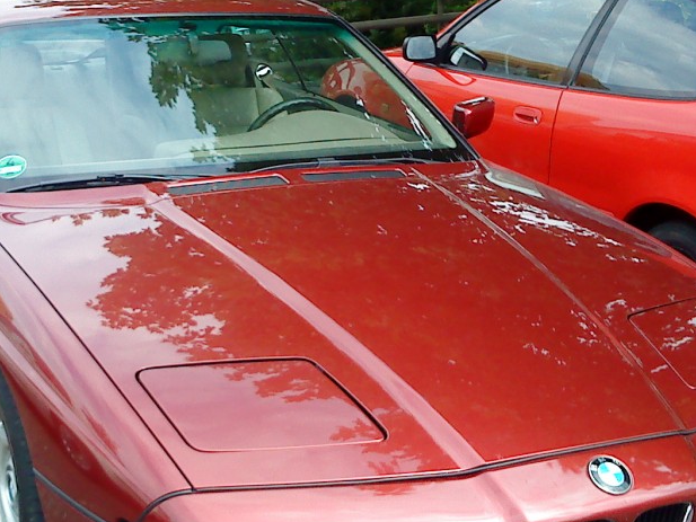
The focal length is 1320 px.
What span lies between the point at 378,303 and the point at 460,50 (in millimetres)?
3471

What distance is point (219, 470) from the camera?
8.58 feet

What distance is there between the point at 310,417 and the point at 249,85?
5.89ft

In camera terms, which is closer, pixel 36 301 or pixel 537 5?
pixel 36 301

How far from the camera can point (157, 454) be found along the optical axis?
2645 millimetres

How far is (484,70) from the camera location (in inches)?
248

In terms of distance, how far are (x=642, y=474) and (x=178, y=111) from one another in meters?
1.98

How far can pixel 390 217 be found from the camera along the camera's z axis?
12.4 feet

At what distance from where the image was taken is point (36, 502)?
3.00 m

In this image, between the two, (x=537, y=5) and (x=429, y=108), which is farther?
(x=537, y=5)

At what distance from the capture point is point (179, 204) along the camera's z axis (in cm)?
375

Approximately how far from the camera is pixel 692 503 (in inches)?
112

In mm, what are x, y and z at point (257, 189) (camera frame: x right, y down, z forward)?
(-266, -210, 3886)

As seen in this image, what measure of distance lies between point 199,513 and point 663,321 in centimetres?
143

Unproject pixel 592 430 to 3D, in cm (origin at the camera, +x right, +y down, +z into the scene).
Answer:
(52, 36, 287)

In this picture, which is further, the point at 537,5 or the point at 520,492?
the point at 537,5

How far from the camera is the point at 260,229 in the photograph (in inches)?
141

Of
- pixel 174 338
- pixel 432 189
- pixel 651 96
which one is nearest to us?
pixel 174 338

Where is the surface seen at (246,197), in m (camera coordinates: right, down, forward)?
(-0.29, -0.18, 3.82)

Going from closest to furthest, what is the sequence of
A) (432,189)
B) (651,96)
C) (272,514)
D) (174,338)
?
(272,514), (174,338), (432,189), (651,96)

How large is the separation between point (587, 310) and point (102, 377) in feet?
4.11

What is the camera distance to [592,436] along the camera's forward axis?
9.35ft

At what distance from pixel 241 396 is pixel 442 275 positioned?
2.66ft
